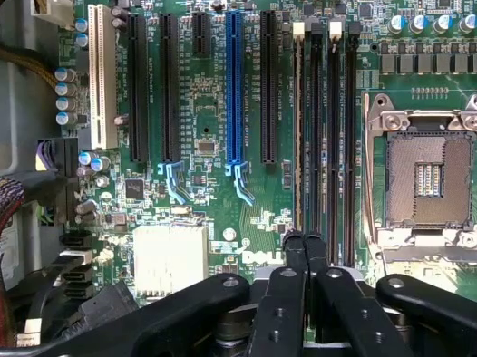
The estimated width of the empty processor socket is 48 mm.
